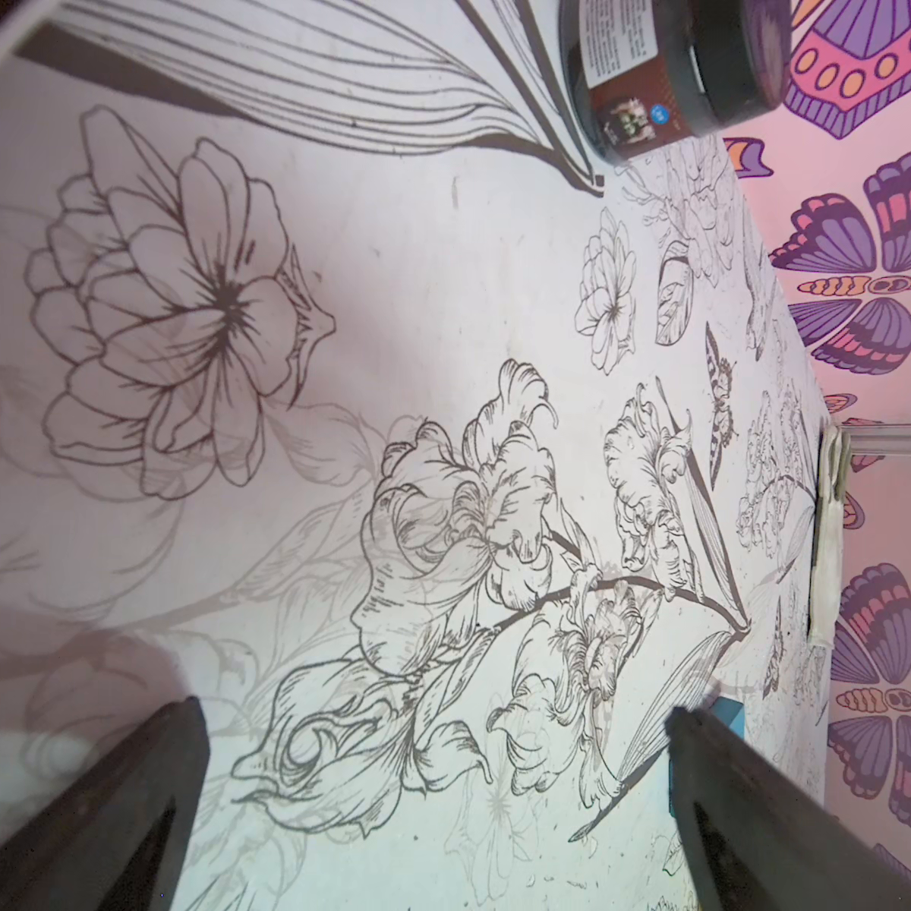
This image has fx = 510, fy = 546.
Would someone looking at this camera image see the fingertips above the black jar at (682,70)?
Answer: No.
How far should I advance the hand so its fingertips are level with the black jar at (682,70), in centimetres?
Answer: 13.9 centimetres.
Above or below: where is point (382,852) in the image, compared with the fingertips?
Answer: Below.
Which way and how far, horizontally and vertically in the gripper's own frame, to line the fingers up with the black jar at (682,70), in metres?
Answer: Right 0.077 metres, then up 0.116 metres.
